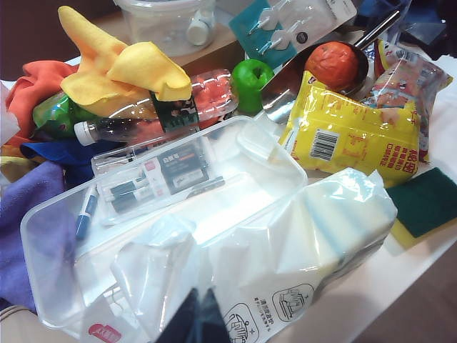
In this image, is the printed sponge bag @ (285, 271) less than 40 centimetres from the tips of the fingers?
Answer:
yes
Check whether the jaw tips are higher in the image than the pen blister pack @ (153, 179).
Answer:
no
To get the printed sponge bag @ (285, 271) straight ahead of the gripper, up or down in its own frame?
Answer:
down
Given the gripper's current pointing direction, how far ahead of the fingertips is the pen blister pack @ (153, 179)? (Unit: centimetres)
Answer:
33.1 centimetres
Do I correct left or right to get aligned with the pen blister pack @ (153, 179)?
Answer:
left
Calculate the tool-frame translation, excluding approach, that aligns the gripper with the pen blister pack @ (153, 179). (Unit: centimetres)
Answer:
left: 10.8 centimetres / down: 15.2 centimetres
